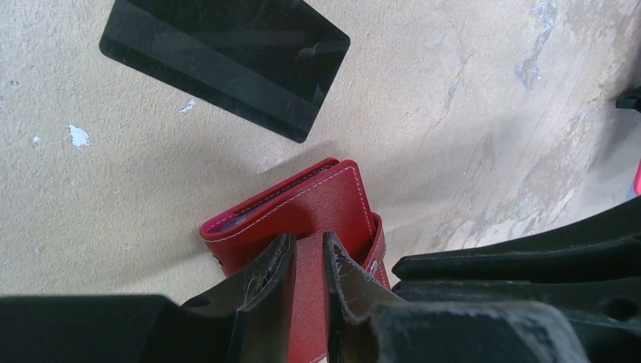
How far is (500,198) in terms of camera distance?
275 mm

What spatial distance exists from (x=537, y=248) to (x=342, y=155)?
98 millimetres

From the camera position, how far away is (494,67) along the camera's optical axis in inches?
8.31

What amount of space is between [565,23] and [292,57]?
22.3 cm

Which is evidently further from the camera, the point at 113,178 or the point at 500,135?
the point at 500,135

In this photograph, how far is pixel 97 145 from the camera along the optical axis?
0.368 ft

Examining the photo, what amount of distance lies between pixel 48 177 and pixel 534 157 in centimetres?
32.6

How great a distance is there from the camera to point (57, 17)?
0.314 ft

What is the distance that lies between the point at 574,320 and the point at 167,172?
0.158 meters

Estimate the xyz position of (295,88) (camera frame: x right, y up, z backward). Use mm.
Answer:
(-13, 42, -143)

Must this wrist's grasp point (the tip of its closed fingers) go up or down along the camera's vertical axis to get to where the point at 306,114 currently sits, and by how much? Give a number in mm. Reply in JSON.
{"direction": "up", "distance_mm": 57}

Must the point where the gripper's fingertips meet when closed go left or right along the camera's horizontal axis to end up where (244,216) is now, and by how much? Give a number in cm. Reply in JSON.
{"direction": "left", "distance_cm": 2.8}

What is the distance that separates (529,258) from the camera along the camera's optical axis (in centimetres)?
13.6

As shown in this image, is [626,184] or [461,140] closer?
[461,140]

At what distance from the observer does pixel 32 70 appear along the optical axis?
0.318 feet

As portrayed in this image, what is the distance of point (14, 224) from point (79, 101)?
0.154 feet

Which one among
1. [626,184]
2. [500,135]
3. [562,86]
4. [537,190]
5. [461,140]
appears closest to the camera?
[461,140]

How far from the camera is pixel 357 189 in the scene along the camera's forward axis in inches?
6.32

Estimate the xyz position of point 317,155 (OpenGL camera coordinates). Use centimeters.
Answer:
(-0.4, 1.5, -16.2)

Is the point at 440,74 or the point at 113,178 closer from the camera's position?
the point at 113,178

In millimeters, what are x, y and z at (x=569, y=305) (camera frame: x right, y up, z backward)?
(86, -43, -113)

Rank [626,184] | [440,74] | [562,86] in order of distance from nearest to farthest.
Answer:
[440,74] → [562,86] → [626,184]

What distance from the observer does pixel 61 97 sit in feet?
0.337

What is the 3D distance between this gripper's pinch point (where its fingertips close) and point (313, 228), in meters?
0.007

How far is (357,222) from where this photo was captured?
0.167m

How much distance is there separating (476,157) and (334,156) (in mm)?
125

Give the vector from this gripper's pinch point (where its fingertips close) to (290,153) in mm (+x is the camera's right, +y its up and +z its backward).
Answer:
(-9, 39, -5)
